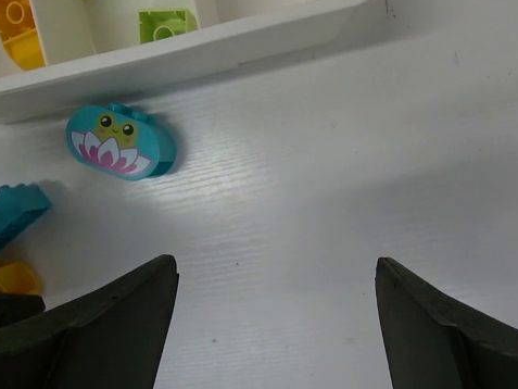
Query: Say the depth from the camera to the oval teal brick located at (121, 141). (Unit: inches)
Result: 10.5 in
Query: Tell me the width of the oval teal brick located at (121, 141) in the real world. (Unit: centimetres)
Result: 3.8 cm
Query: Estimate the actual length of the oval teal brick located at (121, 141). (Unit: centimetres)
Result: 6.9 cm
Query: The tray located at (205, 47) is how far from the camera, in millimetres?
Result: 205 mm
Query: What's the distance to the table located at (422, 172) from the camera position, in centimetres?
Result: 28.7 cm
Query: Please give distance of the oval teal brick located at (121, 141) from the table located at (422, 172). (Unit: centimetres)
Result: 19.7 cm
